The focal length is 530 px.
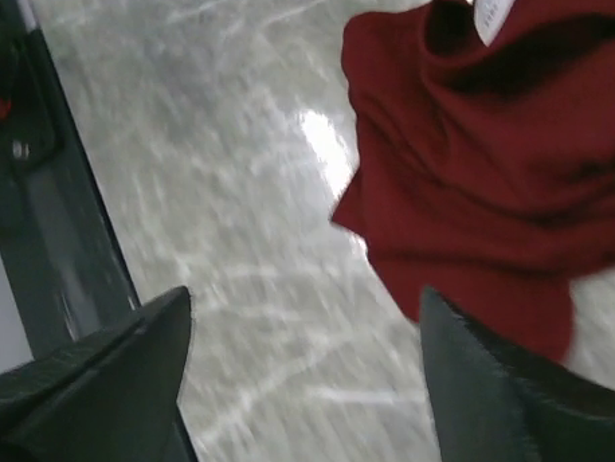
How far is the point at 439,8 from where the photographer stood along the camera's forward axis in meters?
0.275

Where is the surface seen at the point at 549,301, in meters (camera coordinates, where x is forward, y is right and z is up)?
(0.257, 0.120, -0.035)

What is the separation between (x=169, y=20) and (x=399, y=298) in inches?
10.98

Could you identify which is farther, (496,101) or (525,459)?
(496,101)

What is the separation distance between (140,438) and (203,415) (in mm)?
288

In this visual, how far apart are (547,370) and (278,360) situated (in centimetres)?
28.0

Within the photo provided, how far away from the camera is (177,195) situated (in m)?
0.396

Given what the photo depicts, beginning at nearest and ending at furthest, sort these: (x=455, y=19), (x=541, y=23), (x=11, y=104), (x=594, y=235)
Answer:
(x=541, y=23) → (x=594, y=235) → (x=455, y=19) → (x=11, y=104)

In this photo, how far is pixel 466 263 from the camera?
0.269 m

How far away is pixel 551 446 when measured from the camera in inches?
2.39

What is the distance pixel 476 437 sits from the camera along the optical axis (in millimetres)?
91

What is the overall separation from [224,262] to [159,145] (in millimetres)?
108

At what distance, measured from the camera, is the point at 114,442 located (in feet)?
0.310

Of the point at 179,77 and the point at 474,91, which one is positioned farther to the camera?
the point at 179,77

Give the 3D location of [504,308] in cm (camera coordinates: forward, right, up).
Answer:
(26.1, 9.9, -3.9)

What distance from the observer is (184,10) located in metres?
0.401

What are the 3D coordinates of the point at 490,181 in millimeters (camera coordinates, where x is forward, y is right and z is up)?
(253, 89, 24)

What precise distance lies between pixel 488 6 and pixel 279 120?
0.517 ft

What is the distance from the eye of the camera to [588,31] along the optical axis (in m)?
0.214

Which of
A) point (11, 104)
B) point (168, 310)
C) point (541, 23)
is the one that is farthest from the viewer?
point (11, 104)

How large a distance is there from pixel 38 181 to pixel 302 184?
0.252 metres

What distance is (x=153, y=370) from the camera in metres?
0.115

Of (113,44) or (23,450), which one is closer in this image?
(23,450)
